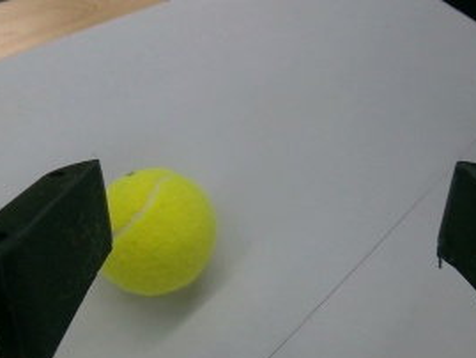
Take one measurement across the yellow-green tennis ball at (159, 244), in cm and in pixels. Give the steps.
Actual size ≈ 6.3 cm
Endpoints: (157, 295), (163, 170)
Apparent size = √((163 - 157)² + (295 - 170)²) = 125 px
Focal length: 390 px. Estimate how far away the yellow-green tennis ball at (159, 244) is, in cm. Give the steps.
Distance from the camera = focal length · actual size / apparent size = 390 · 6.3 / 125 = 19.7 cm
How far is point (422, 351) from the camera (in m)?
0.23
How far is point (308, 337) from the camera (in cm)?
22.2
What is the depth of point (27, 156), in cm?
25.2
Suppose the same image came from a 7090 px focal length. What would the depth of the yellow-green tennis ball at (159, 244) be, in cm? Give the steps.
Distance from the camera = focal length · actual size / apparent size = 7090 · 6.3 / 125 = 357.3 cm
